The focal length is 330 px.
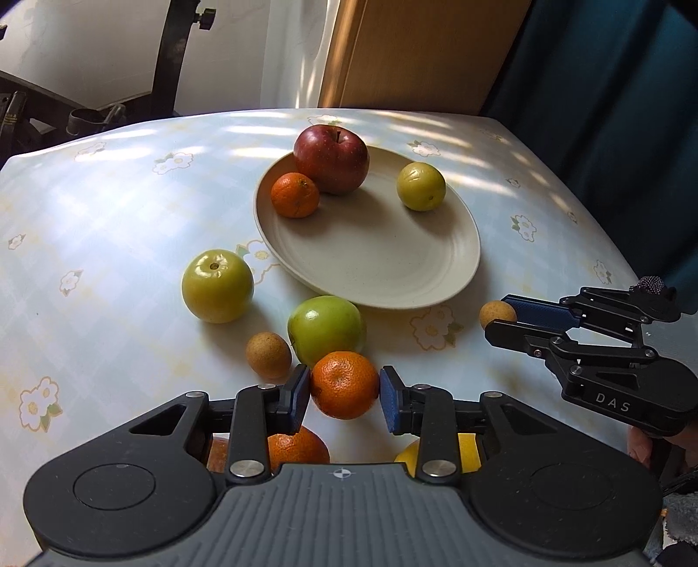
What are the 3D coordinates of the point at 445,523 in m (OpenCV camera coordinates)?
(0.018, 0.040, 0.044)

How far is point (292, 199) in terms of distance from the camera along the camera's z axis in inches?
9.76

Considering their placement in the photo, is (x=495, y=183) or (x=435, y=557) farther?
(x=495, y=183)

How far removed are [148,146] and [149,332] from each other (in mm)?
240

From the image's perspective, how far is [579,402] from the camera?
13.1 cm

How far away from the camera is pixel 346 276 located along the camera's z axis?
24.7cm

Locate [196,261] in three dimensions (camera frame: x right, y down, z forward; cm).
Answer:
(-9.2, -2.1, 18.8)

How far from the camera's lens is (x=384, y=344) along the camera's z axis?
0.227 metres

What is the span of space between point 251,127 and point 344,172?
174mm

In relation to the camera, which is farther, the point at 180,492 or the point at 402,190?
the point at 402,190

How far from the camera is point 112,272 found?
0.683ft

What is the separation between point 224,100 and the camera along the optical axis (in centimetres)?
87.0

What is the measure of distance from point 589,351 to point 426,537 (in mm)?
156

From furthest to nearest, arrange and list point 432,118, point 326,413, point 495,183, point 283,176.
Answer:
point 432,118 → point 495,183 → point 283,176 → point 326,413

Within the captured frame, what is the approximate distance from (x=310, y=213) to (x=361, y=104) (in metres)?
0.315

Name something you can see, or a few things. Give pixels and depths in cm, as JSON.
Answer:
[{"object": "small orange", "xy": [295, 195], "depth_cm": 24.7}, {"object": "cream plate", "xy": [393, 271], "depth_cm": 26.1}, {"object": "green fruit", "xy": [421, 186], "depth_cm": 27.6}, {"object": "mandarin", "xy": [345, 384], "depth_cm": 13.9}, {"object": "red apple", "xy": [332, 159], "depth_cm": 24.9}]

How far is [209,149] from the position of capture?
12.12 inches

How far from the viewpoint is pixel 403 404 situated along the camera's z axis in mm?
105
